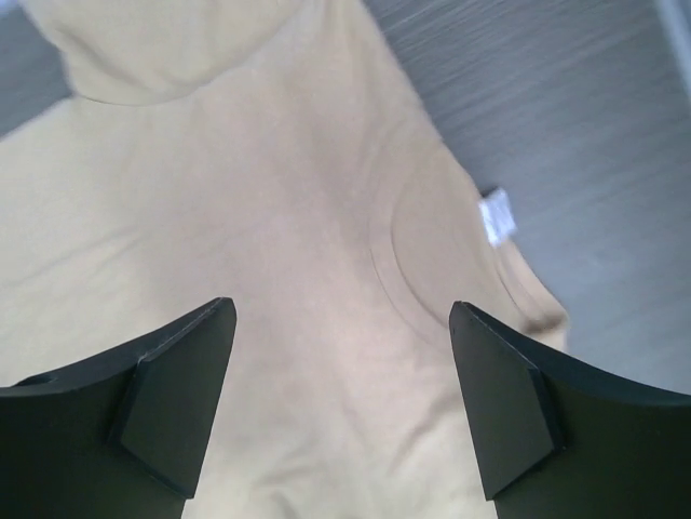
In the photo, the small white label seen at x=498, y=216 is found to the right of the gripper.
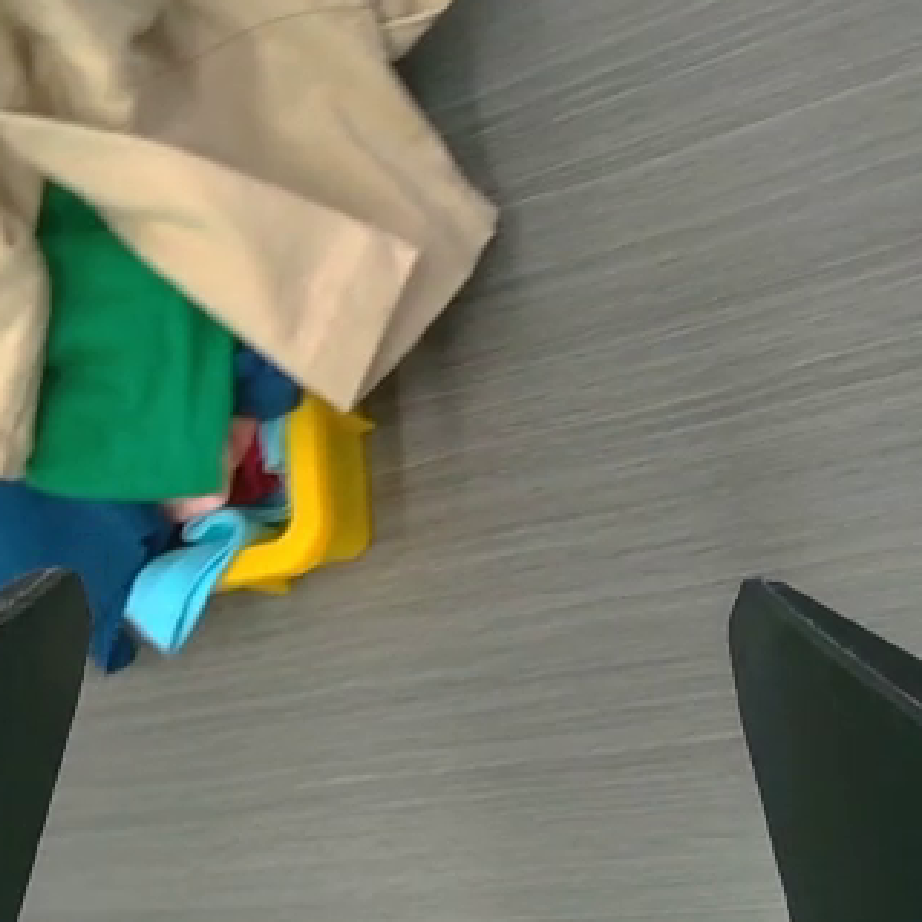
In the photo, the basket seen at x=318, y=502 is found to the left of the gripper.
